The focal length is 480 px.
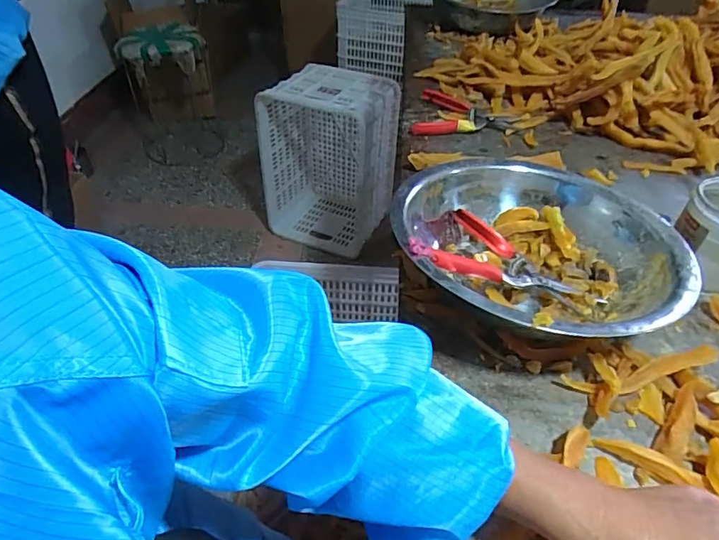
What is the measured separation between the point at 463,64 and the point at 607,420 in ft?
2.348

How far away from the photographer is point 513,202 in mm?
573

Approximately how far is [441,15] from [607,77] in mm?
538

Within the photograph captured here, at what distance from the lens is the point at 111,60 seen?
7.292 ft

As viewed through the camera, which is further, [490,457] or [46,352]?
[490,457]

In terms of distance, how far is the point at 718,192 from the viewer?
1.717ft

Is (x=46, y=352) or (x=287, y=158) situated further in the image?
(x=287, y=158)

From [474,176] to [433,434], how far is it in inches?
14.02

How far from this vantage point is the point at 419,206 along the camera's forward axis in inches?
20.73

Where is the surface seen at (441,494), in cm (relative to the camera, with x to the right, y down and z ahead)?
(4.7, 12.9, 27.9)

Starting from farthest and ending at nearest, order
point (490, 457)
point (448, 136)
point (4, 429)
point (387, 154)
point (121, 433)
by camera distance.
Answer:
point (387, 154)
point (448, 136)
point (490, 457)
point (121, 433)
point (4, 429)

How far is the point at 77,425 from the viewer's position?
20.3 centimetres

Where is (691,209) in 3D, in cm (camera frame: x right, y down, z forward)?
(34.4, -6.3, 50.9)

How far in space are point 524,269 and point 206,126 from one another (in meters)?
2.219

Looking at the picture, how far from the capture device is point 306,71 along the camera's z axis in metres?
1.509

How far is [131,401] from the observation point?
21.3 cm

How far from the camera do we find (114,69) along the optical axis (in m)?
2.213

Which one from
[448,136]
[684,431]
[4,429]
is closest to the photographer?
[4,429]

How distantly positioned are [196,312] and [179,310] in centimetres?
1.2

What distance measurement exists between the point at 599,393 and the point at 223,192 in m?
1.821

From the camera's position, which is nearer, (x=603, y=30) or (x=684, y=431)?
(x=684, y=431)

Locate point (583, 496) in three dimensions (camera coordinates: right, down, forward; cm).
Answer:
(12.8, 12.9, 27.9)

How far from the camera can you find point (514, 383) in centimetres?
42.3
